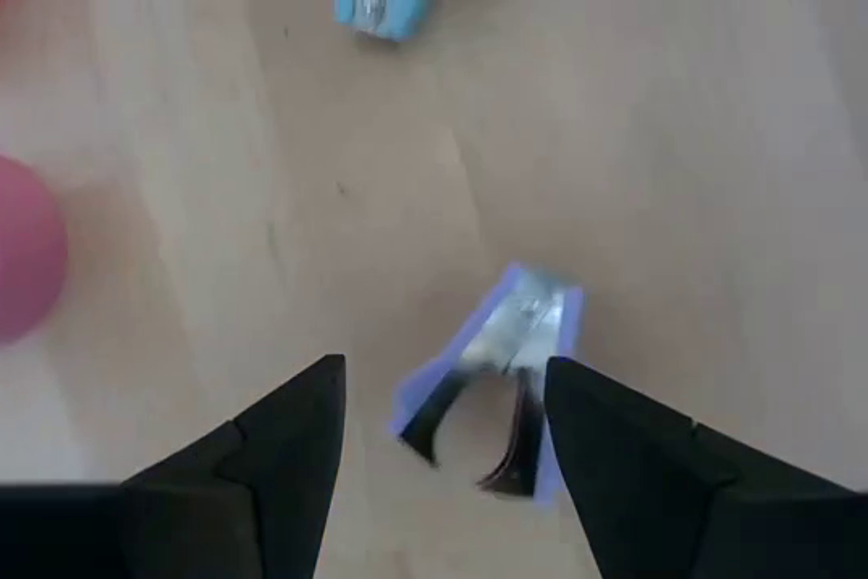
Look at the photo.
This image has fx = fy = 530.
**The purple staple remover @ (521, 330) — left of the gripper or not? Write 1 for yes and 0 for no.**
0

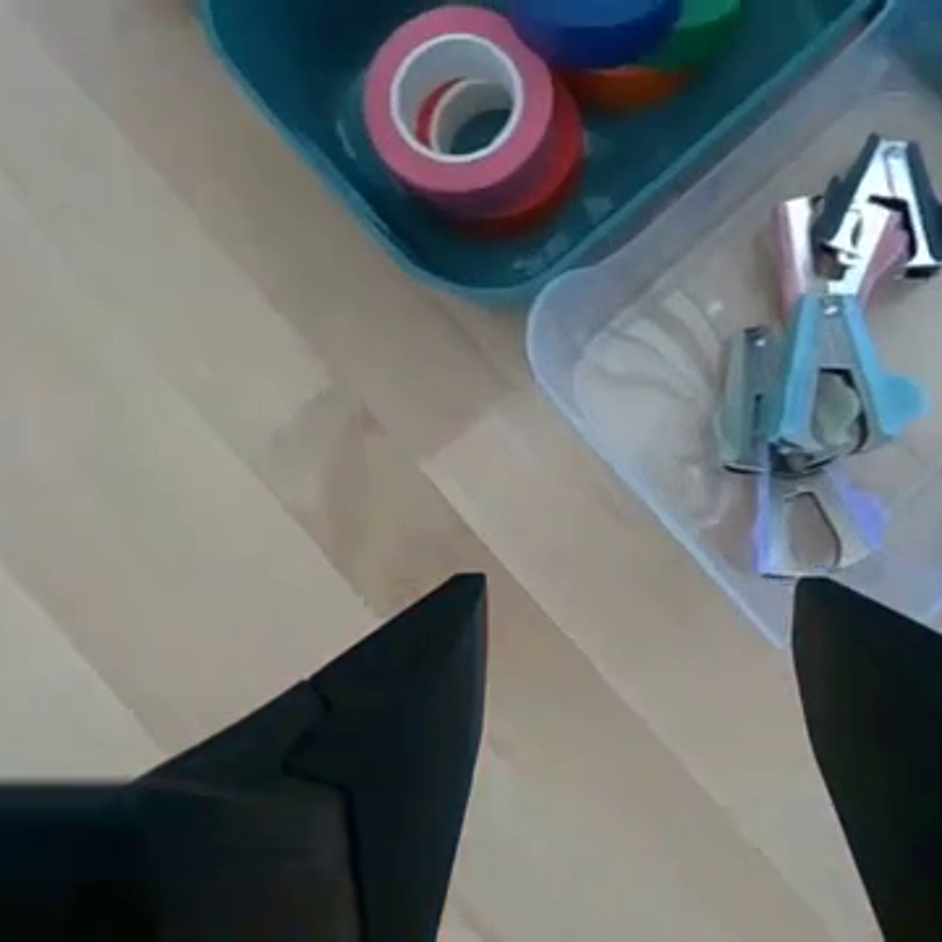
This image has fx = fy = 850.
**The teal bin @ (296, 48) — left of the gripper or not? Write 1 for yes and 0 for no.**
1

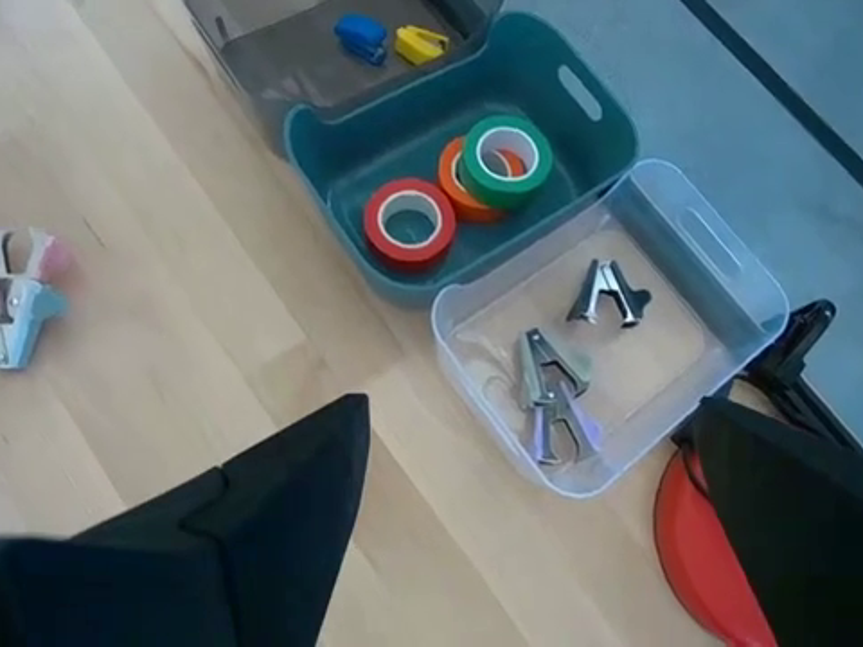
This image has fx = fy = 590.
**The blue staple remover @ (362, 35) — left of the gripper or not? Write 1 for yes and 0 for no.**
1

